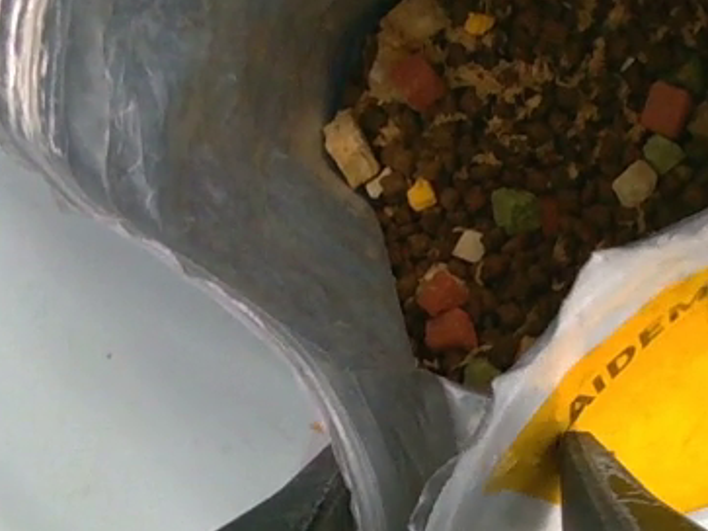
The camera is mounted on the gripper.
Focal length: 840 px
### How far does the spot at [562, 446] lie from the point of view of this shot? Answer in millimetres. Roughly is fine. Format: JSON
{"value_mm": 131}

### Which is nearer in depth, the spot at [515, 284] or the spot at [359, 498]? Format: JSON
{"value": "spot at [359, 498]"}

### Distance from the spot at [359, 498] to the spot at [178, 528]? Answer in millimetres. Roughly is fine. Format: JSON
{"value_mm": 365}

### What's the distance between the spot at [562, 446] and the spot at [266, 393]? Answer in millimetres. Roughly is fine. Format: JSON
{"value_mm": 318}

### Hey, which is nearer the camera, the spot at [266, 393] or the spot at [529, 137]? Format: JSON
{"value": "spot at [529, 137]"}

